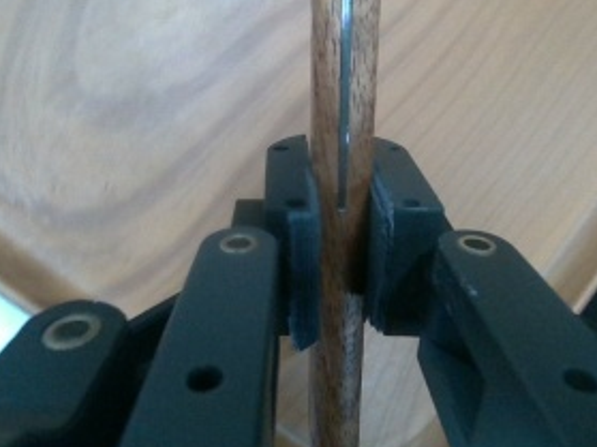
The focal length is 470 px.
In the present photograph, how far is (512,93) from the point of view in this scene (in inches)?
5.44

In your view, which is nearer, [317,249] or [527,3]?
[317,249]

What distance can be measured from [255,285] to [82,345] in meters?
0.025

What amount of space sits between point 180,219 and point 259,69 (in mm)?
45

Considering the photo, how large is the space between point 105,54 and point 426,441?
140 mm

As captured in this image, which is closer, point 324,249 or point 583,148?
point 324,249

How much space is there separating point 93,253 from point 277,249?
0.063m

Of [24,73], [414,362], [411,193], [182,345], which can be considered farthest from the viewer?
[414,362]

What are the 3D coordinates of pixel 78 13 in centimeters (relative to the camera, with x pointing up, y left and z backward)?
(5.3, 5.5, -11.6)

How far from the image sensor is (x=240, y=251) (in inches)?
3.07

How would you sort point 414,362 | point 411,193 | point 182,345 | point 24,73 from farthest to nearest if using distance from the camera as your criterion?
1. point 414,362
2. point 24,73
3. point 411,193
4. point 182,345

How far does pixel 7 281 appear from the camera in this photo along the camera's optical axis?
114 mm

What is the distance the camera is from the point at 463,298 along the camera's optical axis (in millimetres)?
71

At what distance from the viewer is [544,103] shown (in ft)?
0.460

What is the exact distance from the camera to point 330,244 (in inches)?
3.73

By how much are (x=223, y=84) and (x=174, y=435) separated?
0.313ft

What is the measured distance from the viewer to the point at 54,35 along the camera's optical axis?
4.53 inches

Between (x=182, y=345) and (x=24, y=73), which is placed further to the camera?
(x=24, y=73)

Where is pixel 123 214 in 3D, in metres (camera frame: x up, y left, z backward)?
(0.002, 0.045, -0.120)

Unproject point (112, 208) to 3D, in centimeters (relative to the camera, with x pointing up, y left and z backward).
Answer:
(0.4, 4.8, -12.0)

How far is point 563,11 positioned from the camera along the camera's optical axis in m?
0.140

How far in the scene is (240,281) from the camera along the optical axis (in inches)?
2.79
